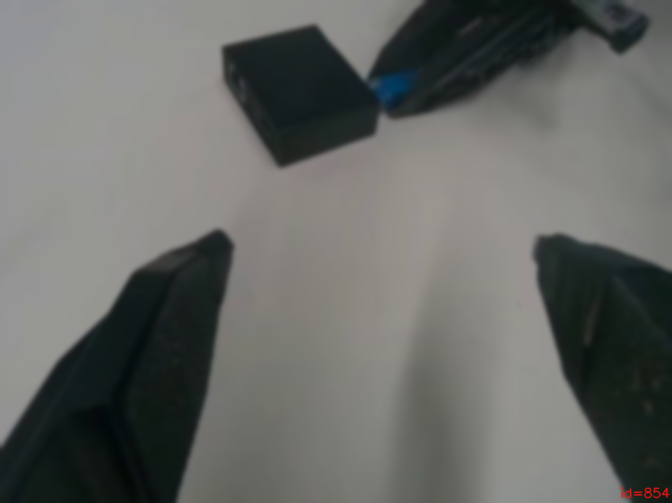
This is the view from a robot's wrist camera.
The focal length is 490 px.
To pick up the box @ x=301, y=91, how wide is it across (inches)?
1.9 in.
